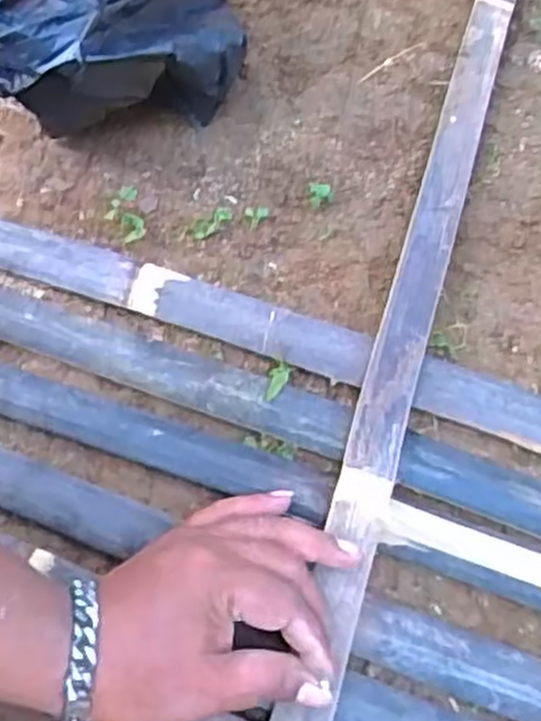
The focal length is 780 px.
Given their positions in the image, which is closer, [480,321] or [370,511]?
[370,511]

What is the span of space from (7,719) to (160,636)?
121 mm

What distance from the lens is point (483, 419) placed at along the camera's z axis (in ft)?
1.584

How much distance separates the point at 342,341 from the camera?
1.605ft

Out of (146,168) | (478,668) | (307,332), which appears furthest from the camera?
(146,168)

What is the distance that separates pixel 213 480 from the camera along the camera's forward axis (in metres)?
0.459

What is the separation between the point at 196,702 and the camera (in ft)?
1.205

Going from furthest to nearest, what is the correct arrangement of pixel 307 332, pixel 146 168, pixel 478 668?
pixel 146 168
pixel 307 332
pixel 478 668

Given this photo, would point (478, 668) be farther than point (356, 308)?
No

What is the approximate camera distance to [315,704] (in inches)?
15.64

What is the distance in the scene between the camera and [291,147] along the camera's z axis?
1.814 feet

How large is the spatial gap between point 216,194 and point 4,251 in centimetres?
15.1

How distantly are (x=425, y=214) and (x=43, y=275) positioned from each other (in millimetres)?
255

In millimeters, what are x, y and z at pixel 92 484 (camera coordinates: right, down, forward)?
(-105, 71, 464)

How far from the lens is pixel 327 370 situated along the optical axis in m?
0.486

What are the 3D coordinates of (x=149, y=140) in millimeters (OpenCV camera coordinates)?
(-89, -161, 548)

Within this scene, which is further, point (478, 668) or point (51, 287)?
point (51, 287)

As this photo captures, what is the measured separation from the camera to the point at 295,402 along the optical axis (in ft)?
1.560

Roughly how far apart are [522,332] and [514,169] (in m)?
0.125

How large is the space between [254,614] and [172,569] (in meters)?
0.042

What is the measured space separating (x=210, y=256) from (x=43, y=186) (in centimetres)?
13.0

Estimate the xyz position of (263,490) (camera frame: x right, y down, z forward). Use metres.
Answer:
(-0.005, 0.072, 0.457)

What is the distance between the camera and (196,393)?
0.477m
